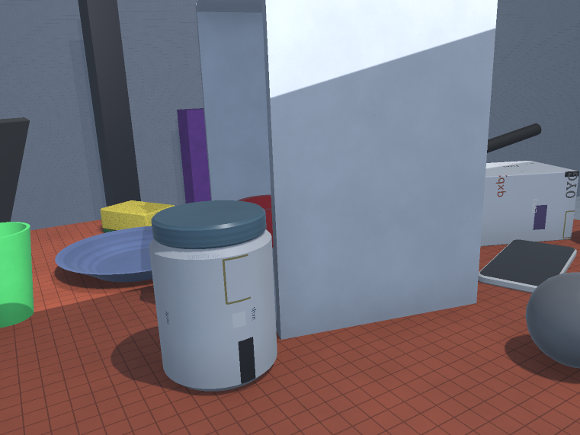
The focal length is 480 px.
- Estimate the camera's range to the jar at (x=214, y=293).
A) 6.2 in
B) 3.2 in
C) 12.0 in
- C
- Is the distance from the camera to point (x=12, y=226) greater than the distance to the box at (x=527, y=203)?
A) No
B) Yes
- A
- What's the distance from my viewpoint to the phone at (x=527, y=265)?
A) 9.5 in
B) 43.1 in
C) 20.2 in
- C
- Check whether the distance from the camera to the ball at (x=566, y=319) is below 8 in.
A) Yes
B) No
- B
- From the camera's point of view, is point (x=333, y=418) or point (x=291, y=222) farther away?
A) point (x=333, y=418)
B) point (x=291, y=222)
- B
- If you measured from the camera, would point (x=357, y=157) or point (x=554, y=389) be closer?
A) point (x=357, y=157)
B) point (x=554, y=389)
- B
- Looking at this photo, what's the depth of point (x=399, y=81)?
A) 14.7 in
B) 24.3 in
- A
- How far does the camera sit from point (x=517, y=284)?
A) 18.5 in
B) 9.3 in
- A
